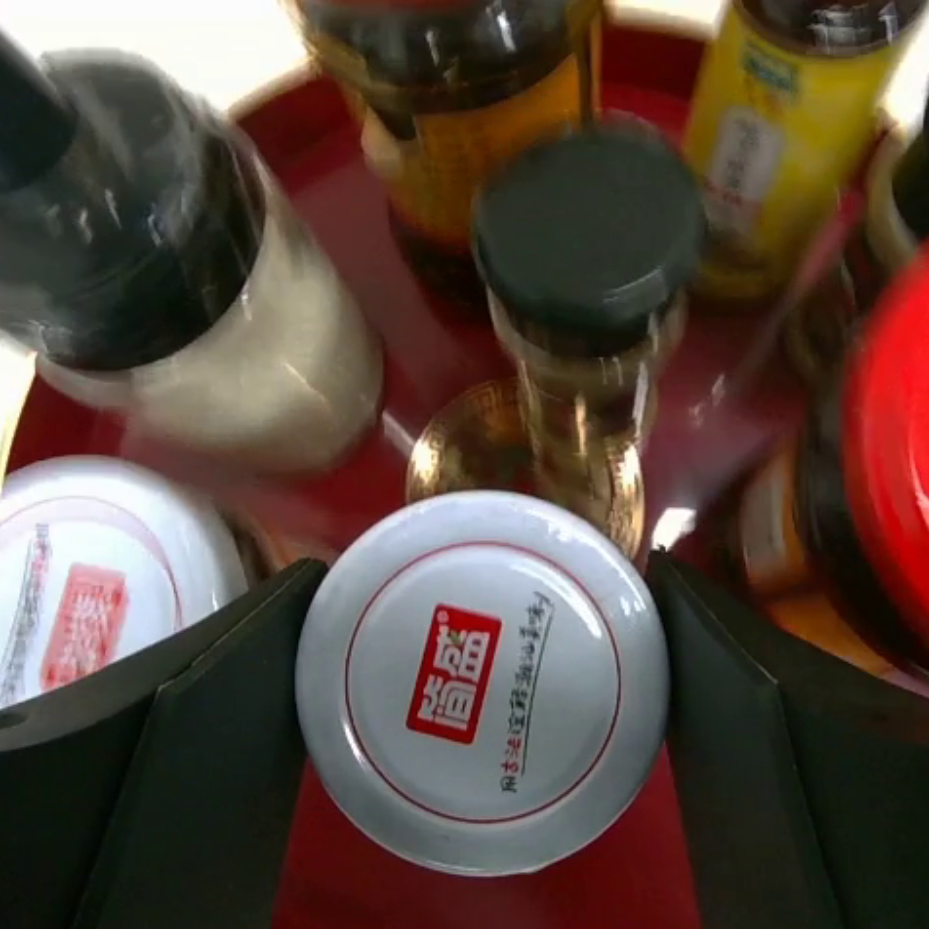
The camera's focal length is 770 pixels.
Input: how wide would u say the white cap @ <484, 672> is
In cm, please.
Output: 5.7 cm
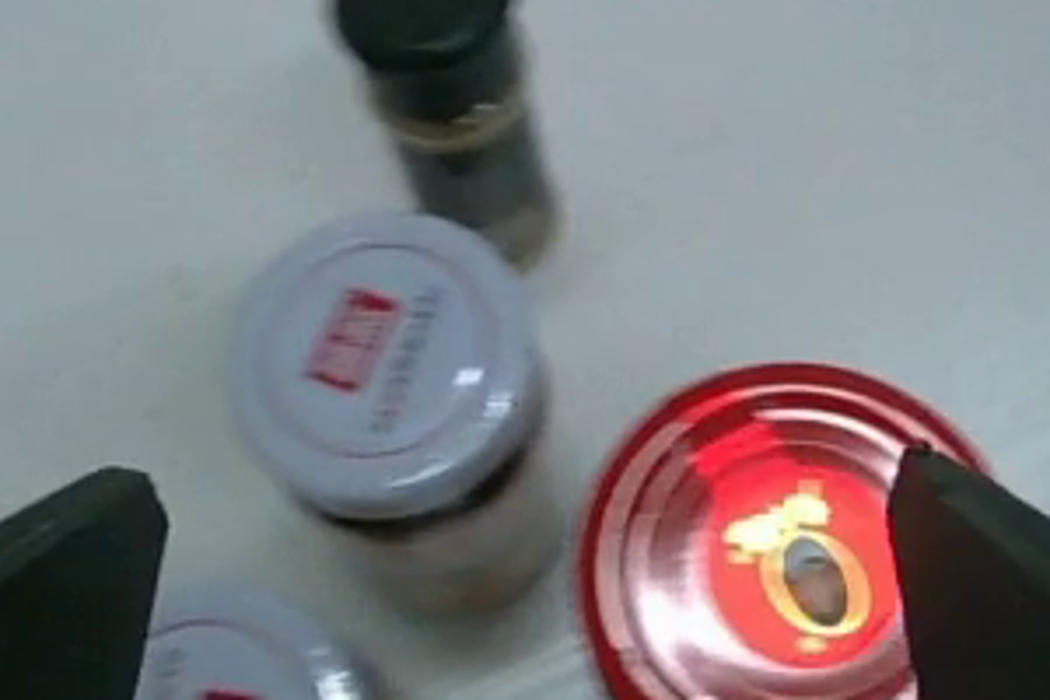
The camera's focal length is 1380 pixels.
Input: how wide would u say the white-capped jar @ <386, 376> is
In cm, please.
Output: 5.9 cm
